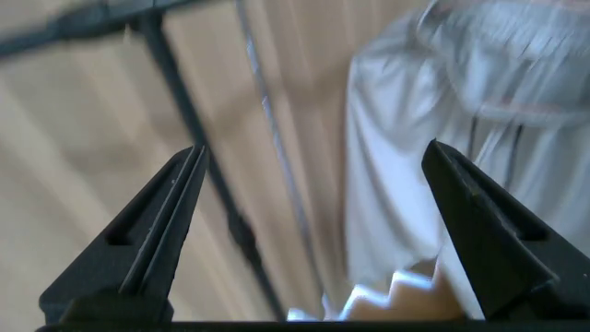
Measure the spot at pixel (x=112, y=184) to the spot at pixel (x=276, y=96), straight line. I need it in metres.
0.380 metres

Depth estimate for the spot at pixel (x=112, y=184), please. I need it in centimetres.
61.7 centimetres

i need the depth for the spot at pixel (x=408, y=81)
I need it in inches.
16.7 inches

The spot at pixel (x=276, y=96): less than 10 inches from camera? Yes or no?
no

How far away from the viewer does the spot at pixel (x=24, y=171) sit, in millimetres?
570 millimetres

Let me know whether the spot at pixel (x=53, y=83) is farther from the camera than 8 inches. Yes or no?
yes

